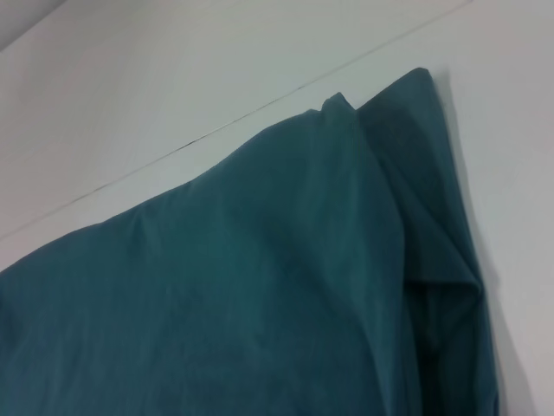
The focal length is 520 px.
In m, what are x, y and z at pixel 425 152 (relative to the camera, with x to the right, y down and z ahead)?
(0.078, -0.032, 0.287)

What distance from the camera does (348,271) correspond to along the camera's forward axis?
265mm

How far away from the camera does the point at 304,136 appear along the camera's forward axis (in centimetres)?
33.3

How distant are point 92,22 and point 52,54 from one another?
93mm

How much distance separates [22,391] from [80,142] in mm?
290

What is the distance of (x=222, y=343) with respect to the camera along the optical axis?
0.988 ft

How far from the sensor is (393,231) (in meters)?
0.262

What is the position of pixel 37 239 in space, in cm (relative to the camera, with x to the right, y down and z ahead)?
(-23.9, 2.9, 51.8)

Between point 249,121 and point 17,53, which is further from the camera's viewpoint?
point 17,53

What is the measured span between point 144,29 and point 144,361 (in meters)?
0.475

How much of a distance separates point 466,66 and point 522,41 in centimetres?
3.2

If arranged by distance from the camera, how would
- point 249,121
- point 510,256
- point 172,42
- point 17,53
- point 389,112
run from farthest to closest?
point 17,53 → point 172,42 → point 249,121 → point 389,112 → point 510,256

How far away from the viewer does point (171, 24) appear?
2.056ft

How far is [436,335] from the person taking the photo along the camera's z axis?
236 mm

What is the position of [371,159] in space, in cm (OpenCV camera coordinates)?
(5.0, -2.8, 29.0)

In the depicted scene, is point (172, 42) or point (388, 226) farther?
point (172, 42)

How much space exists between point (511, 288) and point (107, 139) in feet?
1.455

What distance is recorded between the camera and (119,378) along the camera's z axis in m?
0.339

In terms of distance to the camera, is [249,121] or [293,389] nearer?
[293,389]

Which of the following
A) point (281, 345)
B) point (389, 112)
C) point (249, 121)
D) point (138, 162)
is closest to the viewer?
point (281, 345)

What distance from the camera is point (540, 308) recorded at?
0.218 m

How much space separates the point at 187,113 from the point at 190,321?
22.6cm

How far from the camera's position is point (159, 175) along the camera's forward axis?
45.2cm
